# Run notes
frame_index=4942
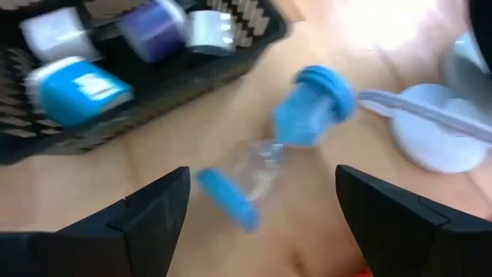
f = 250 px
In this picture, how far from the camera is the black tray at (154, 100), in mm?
about 130 mm
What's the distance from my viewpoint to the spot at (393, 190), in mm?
about 81 mm
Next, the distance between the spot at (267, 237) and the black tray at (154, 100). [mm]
about 105 mm
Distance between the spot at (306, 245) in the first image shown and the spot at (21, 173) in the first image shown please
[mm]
about 181 mm
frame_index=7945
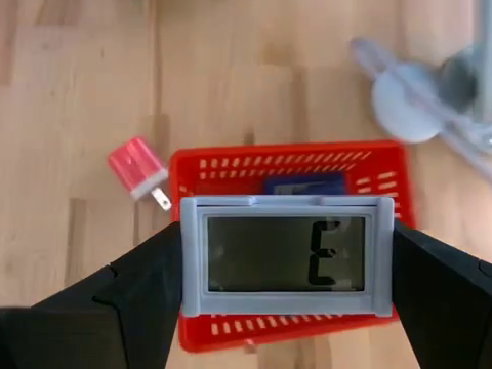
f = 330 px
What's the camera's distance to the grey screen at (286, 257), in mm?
about 94 mm
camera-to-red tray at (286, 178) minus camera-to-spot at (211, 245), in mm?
about 151 mm
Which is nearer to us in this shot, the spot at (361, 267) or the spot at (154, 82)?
the spot at (361, 267)
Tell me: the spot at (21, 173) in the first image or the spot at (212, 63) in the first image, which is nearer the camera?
the spot at (212, 63) in the first image
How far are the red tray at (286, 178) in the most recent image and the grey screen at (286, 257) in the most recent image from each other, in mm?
about 155 mm
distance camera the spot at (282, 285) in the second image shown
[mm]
about 95 mm
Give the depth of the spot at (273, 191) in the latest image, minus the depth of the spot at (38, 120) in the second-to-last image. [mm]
110 mm
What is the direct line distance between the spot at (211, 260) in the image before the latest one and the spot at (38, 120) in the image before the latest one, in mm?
about 126 mm
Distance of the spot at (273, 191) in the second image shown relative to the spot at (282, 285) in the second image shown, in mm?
about 154 mm
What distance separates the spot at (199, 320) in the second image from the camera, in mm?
about 196 mm
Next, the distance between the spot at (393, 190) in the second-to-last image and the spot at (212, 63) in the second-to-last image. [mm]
about 99 mm
